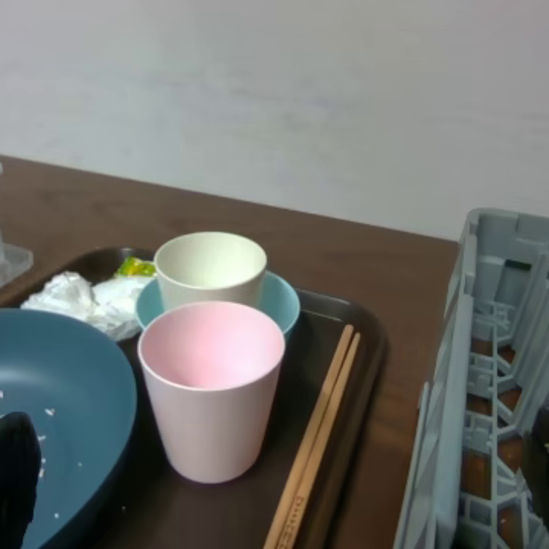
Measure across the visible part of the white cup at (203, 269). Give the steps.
Real size ≈ 7.0 cm
Endpoints: (158, 272), (264, 267)
Apparent size = √((264 - 158)² + (272 - 267)²) = 106 px
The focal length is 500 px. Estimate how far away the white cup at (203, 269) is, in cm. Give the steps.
Depth = focal length × real size / apparent size = 500 × 7.0 / 106 = 33.0 cm
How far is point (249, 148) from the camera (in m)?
0.641
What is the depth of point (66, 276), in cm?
39.8
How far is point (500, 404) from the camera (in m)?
0.332
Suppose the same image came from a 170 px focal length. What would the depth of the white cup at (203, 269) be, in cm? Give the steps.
Depth = focal length × real size / apparent size = 170 × 7.0 / 106 = 11.2 cm
